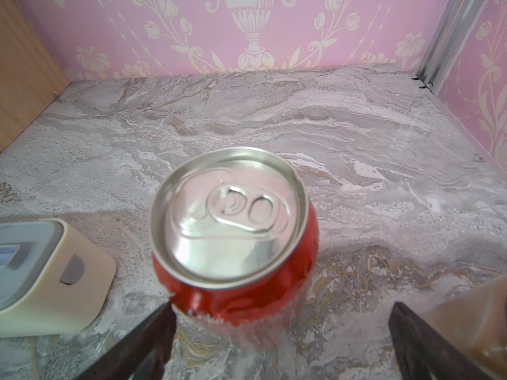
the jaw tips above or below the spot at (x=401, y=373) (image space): Above.
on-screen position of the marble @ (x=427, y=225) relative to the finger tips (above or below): Above.
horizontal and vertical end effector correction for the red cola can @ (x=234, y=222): 1.5 cm left / 4.9 cm up.
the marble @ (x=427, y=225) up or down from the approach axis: Down.
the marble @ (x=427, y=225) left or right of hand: Right.
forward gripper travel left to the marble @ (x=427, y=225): 10.5 cm.
